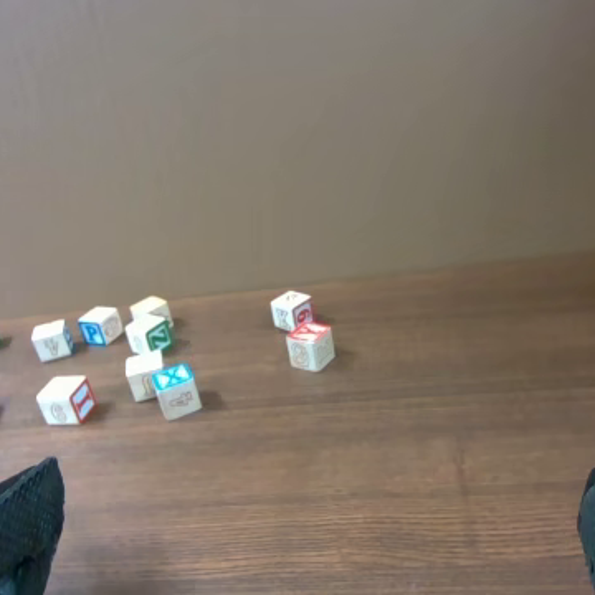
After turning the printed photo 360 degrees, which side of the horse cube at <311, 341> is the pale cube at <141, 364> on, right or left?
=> left
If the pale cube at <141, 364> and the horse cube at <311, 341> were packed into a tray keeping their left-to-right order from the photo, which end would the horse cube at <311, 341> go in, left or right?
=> right
